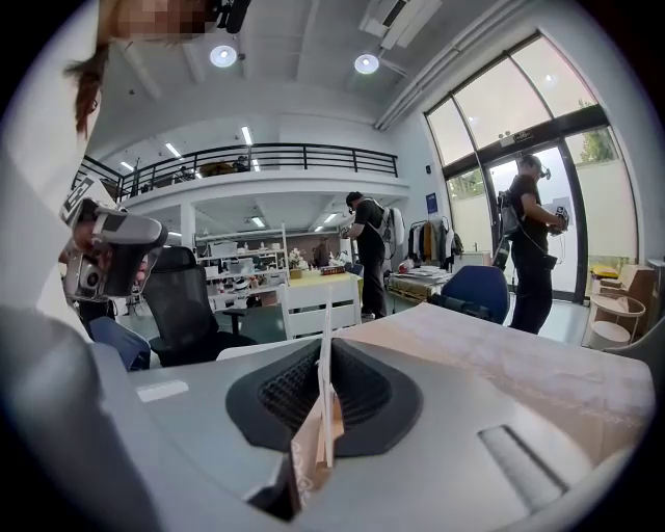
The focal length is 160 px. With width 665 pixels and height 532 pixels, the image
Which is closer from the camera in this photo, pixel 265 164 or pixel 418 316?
pixel 418 316

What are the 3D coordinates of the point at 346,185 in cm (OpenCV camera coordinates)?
(33.3, -180.9, 339.5)

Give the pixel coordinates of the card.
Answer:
(324, 364)

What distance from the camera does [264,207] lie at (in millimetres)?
4161

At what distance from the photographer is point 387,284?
3.435 metres

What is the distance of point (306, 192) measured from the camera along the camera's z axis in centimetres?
324.0

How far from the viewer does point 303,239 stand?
716.1 cm

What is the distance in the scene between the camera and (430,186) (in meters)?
3.147

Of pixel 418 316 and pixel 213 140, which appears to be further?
pixel 213 140

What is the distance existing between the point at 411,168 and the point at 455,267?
2.801 meters

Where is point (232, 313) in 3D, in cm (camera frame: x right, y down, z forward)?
(-72.3, 35.9, 99.8)

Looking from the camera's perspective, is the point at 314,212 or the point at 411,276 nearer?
the point at 411,276

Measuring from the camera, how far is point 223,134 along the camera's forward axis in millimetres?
3911

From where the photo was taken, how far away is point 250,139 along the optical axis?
4480 mm

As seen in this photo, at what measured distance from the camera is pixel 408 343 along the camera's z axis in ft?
1.113

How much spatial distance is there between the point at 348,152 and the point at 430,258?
132.00 inches

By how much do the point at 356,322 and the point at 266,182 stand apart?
10.837ft

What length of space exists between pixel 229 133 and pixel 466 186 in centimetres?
723.8
